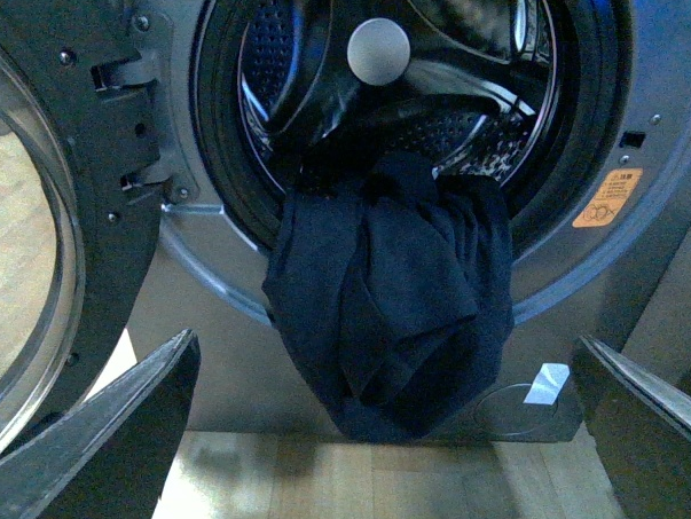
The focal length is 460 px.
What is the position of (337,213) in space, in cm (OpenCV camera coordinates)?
(-0.8, -4.6, 45.7)

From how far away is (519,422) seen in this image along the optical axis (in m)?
0.659

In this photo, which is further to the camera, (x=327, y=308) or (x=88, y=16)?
(x=327, y=308)

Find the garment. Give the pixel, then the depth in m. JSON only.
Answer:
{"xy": [390, 291], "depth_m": 0.425}

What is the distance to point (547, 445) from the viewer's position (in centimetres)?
70.7

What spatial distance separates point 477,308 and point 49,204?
34.6 cm

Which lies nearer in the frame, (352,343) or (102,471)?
(102,471)

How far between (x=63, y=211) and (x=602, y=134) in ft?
1.474

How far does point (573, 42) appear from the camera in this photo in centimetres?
39.7

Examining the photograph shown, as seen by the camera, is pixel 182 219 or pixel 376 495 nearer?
pixel 182 219

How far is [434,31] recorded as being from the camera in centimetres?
74.7

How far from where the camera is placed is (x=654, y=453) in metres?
0.077

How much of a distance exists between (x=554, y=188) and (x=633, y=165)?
7.1 cm

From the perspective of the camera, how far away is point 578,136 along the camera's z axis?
437 millimetres

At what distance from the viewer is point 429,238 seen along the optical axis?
1.426 ft

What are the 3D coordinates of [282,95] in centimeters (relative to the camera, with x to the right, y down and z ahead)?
(-10.7, -27.9, 77.6)

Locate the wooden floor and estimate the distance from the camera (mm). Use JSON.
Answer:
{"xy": [350, 485], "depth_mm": 642}

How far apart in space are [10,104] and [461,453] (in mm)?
684

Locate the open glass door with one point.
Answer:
[23,244]

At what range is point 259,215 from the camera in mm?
492
